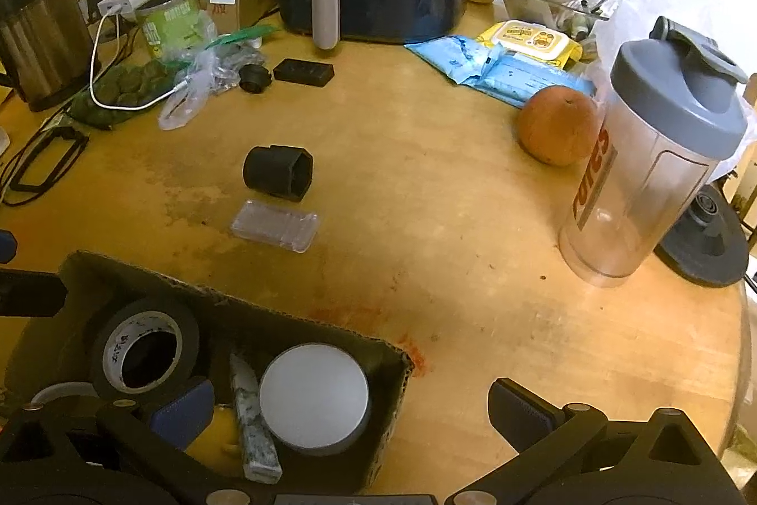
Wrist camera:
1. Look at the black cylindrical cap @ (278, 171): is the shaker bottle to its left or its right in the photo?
right
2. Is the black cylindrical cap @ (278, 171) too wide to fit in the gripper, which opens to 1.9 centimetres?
yes
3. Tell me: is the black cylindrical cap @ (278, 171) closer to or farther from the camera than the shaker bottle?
farther
